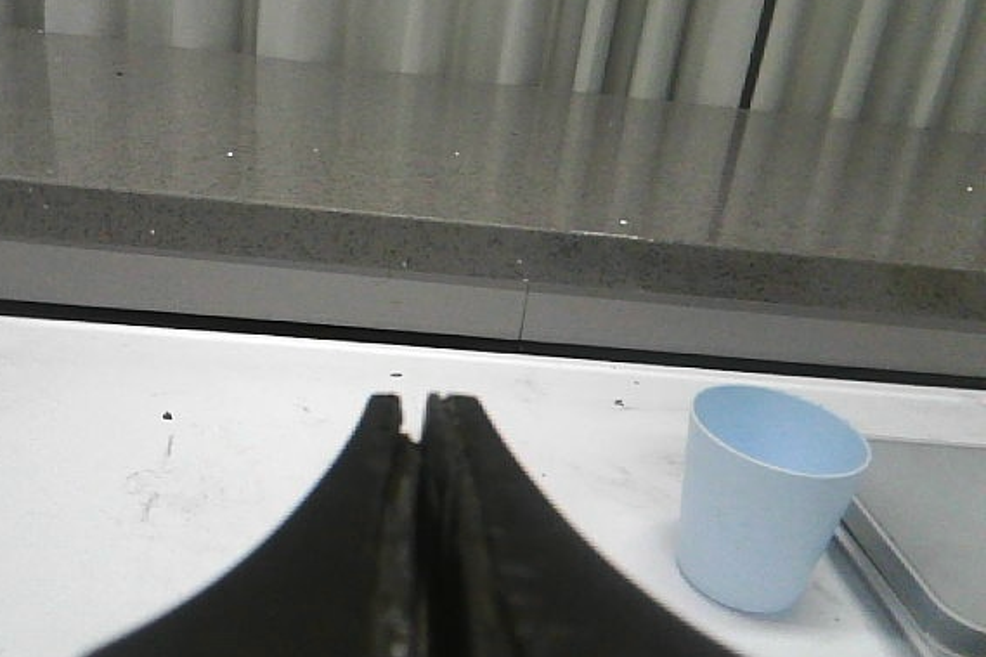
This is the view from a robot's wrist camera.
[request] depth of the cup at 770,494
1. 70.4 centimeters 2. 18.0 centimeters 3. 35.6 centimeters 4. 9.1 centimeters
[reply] 3
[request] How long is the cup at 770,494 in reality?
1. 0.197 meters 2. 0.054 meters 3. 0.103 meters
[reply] 3
